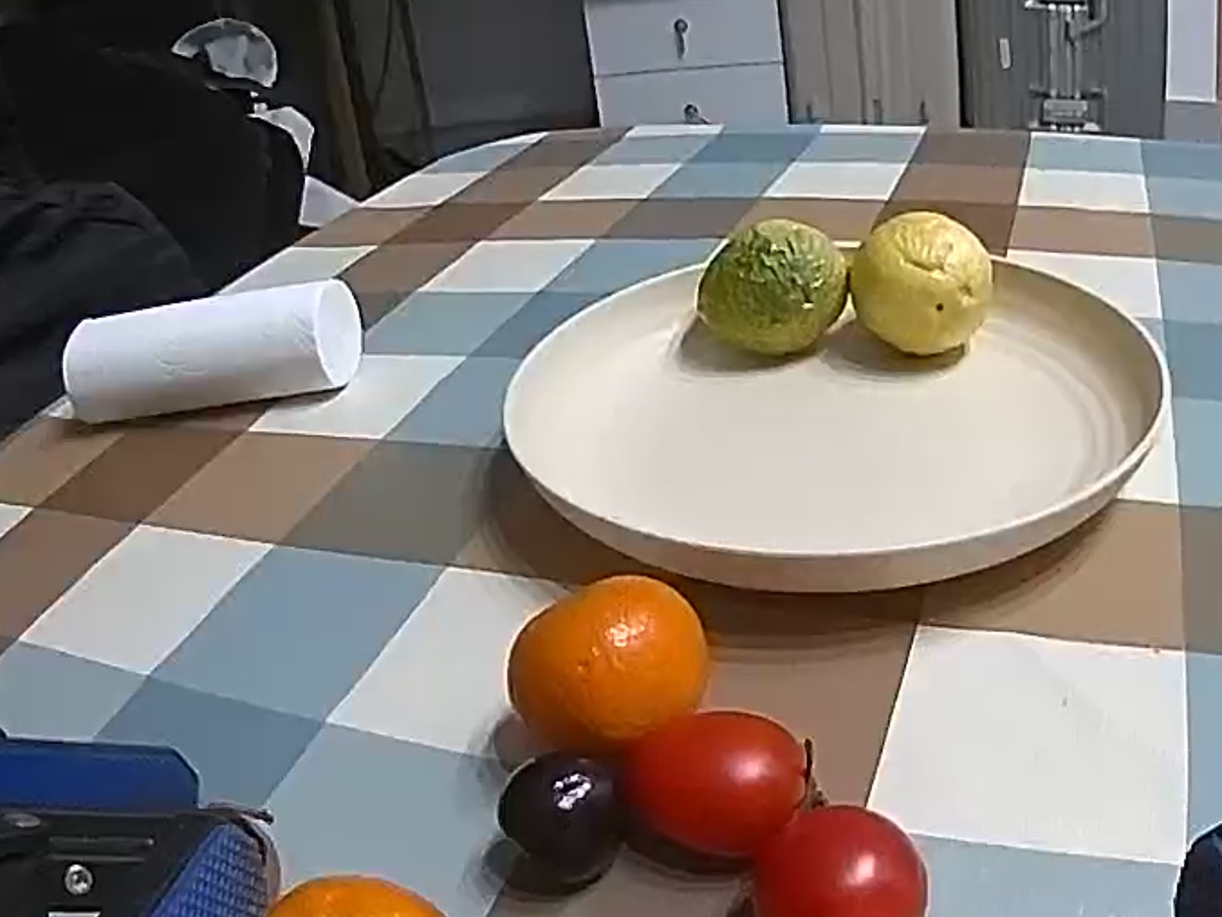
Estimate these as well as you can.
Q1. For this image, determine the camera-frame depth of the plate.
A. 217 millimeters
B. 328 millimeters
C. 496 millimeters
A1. B.

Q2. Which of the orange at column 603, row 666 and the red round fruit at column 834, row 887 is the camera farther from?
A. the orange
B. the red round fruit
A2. A.

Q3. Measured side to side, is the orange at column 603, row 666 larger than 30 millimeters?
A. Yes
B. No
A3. A.

